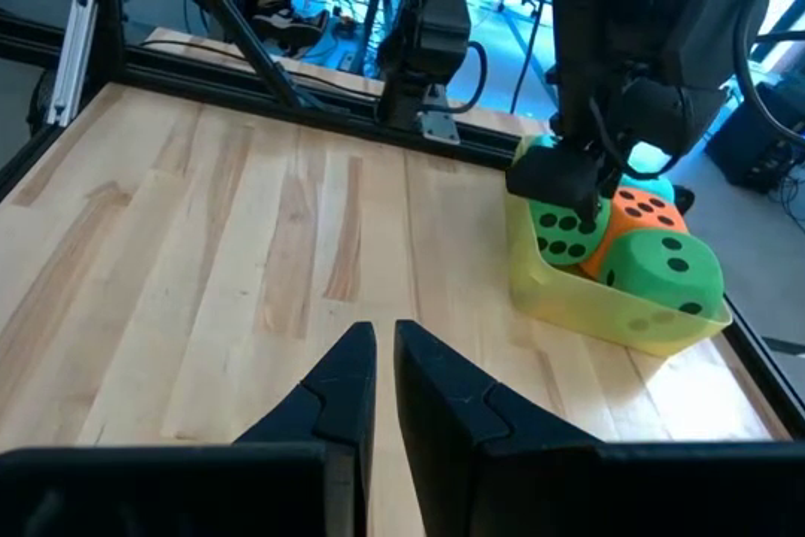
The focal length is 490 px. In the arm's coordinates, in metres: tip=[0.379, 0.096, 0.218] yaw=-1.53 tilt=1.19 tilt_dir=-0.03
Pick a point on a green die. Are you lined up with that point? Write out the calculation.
Green die: at (659, 266)
Spot straight below the gripper: below the image
Gap right in the image ≈ 0.295 m
Gap up in the image ≈ 0.246 m
Image right, in the arm's axes = (cos(yaw), sin(yaw)) = (cos(-1.53), sin(-1.53)) = (0.041, -0.999)
Image up, in the arm's axes = (-sin(yaw), cos(yaw)) = (0.999, 0.041)
Move = gap right × image right + gap up × image up = 0.295 × (0.041, -0.999) + 0.246 × (0.999, 0.041) = (0.258, -0.285) m
Target = tip + move = (0.379, 0.096) + (0.258, -0.285) = (0.637, -0.189) m
Length of the move = √(0.258² + (-0.285)²) = 0.384 m
Lined up (within 0.02 m)? 0.384 ≥ 0.02, so no
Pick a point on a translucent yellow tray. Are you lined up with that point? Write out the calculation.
Translucent yellow tray: at (561, 297)
Spot straight below the gripper: below the image
Gap right in the image ≈ 0.228 m
Gap up in the image ≈ 0.246 m
Image right, in the arm's axes = (cos(yaw), sin(yaw)) = (cos(-1.53), sin(-1.53)) = (0.041, -0.999)
Image up, in the arm's axes = (-sin(yaw), cos(yaw)) = (0.999, 0.041)
Move = gap right × image right + gap up × image up = 0.228 × (0.041, -0.999) + 0.246 × (0.999, 0.041) = (0.255, -0.218) m
Target = tip + move = (0.379, 0.096) + (0.255, -0.218) = (0.634, -0.122) m
Length of the move = √(0.255² + (-0.218)²) = 0.335 m
Lined up (within 0.02 m)? 0.335 ≥ 0.02, so no
